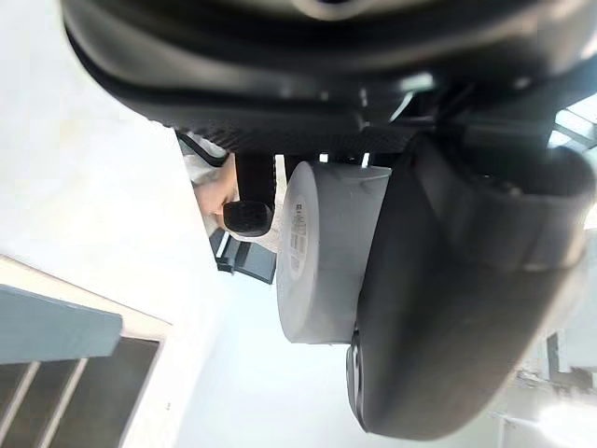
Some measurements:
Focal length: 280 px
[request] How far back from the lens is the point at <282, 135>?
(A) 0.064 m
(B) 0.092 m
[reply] A
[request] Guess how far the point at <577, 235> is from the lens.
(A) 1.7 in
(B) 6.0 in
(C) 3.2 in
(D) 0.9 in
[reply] A
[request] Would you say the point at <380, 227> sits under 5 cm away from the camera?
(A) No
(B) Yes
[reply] A
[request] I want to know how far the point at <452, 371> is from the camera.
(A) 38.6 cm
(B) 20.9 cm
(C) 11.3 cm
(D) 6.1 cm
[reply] D
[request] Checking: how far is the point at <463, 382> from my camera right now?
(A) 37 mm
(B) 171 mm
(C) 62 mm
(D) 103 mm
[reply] C
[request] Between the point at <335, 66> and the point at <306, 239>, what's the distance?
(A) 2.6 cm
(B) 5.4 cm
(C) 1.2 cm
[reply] B
